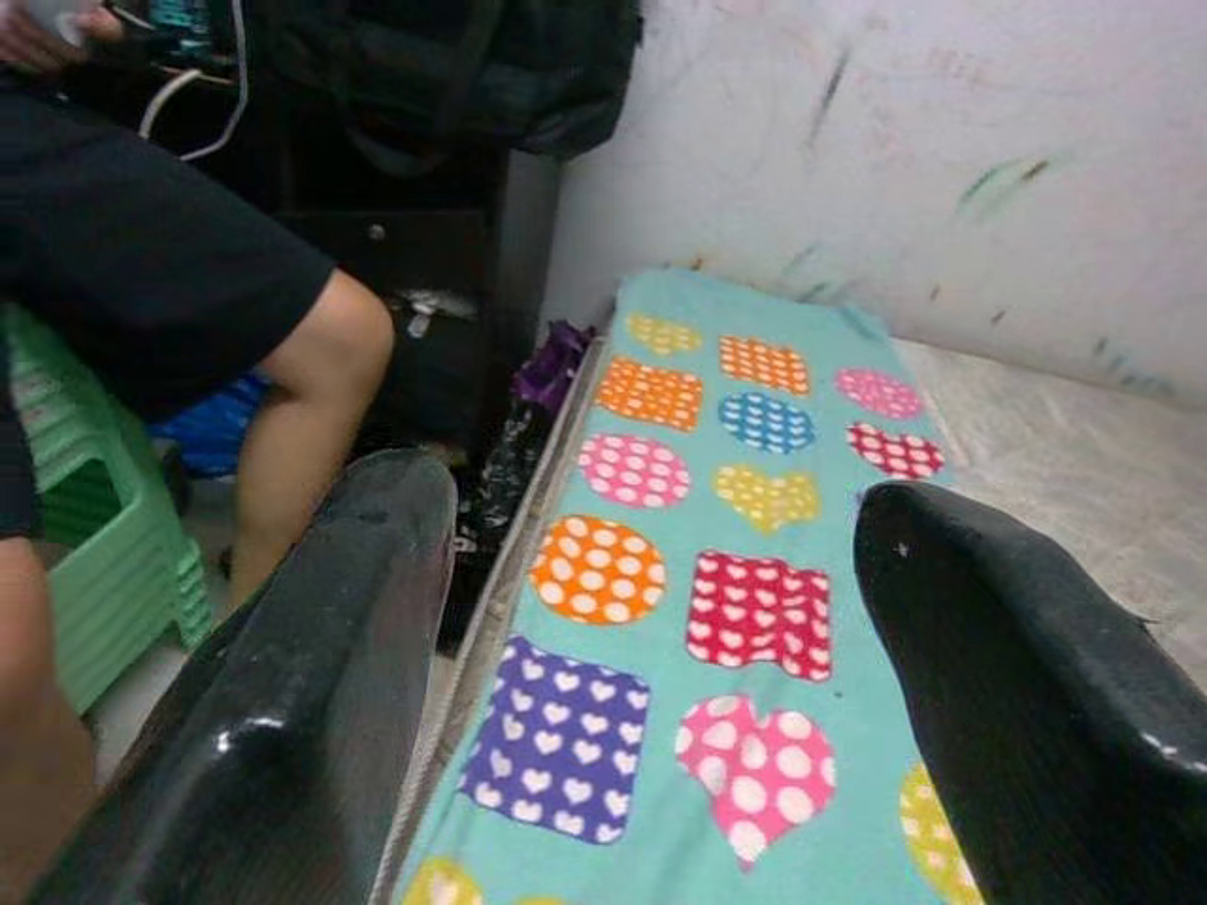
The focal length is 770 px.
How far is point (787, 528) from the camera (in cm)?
77.8
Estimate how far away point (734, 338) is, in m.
1.139
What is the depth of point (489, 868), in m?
0.444
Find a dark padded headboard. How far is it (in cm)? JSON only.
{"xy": [1062, 730], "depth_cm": 6.1}
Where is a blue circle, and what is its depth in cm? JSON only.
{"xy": [760, 423], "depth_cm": 94.3}
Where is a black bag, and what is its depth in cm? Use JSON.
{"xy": [517, 74], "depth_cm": 86.8}
